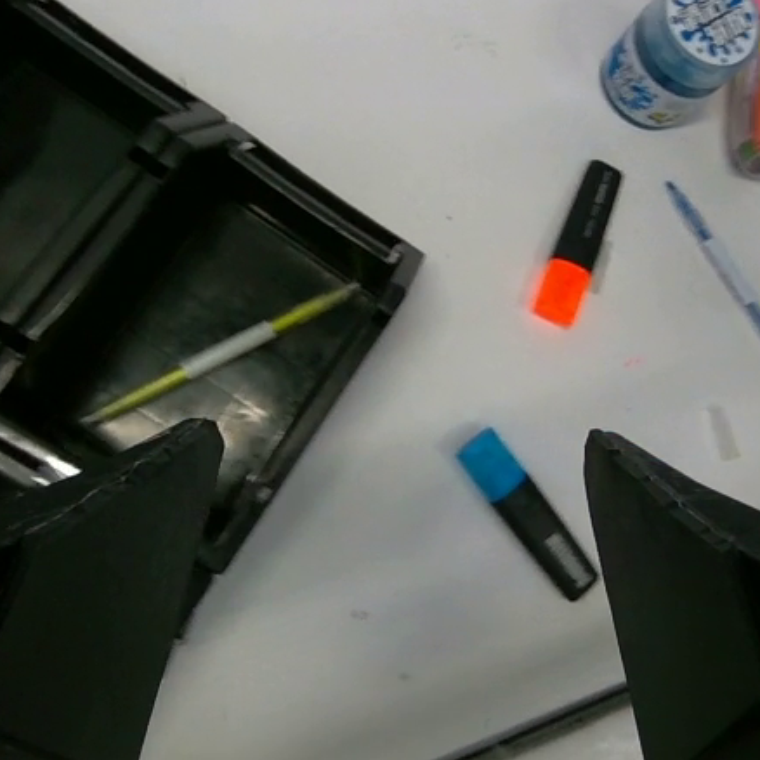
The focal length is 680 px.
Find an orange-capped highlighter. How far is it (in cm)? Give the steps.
Location: (566, 280)
Edges: (559, 235), (599, 251)
Size in the image = sqrt((599 - 559)**2 + (251 - 235)**2) = 43 px
Real size ~ 2.5 cm
Distance = focal length * real size / size in the image = 680 * 2.5 / 43 = 39.5 cm
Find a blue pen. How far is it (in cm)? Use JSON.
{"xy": [715, 252], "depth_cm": 43.0}
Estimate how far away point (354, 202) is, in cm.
38.2
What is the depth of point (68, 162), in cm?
34.8
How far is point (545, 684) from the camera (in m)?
0.368
